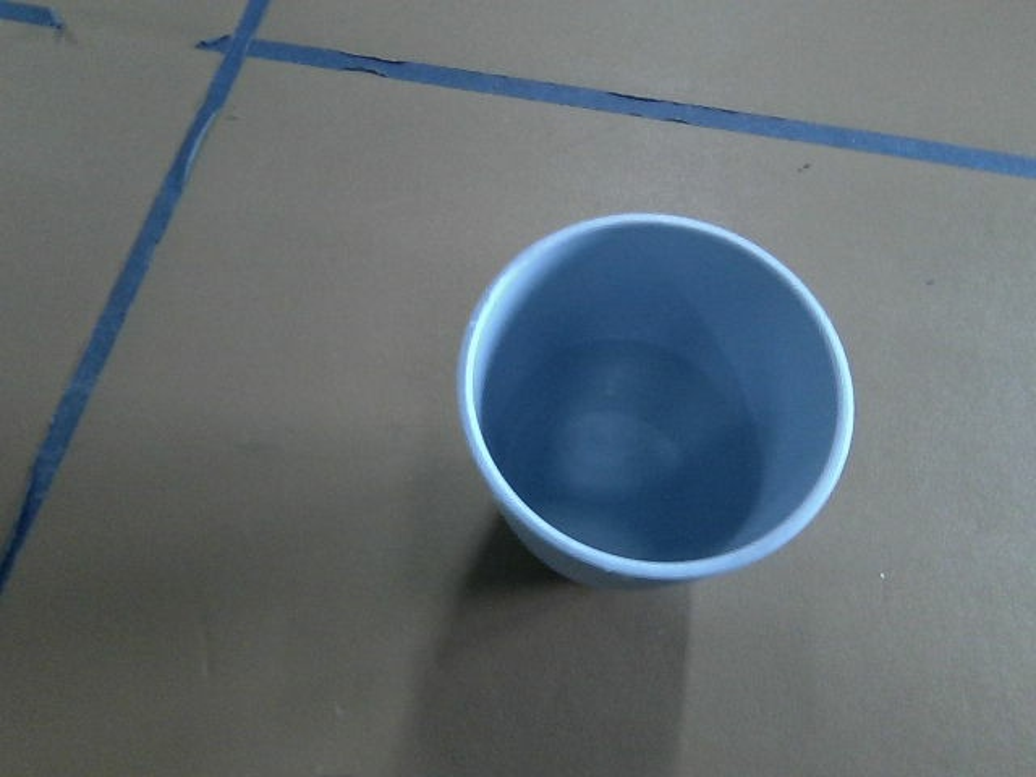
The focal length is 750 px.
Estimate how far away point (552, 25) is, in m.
0.323
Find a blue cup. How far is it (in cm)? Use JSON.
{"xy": [656, 384], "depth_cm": 22.3}
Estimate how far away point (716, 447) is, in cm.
21.9
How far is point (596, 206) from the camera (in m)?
0.289
